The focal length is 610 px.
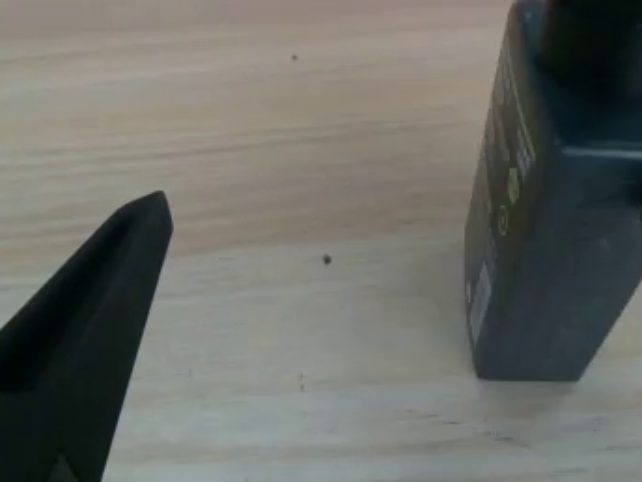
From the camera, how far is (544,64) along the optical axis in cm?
13.1

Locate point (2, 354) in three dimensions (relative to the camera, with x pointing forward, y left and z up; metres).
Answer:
(0.082, 0.041, -0.015)

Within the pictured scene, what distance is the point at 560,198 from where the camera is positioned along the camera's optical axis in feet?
0.42

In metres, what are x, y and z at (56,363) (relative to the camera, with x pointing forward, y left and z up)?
(0.082, 0.034, -0.016)

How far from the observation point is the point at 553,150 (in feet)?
0.40

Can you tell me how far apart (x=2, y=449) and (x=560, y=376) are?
0.16 m

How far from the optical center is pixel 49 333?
8.7cm

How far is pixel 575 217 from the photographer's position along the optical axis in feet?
0.43

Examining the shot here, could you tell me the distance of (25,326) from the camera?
0.281 ft

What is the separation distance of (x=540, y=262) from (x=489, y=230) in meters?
0.03

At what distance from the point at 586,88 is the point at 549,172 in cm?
1.9

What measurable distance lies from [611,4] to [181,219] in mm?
165

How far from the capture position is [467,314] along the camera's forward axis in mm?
208

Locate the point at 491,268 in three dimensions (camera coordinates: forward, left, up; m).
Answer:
(0.166, -0.048, -0.008)

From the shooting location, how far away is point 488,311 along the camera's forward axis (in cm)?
17.1

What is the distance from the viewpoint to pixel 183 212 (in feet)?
0.77

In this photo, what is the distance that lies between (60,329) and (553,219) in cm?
10.1
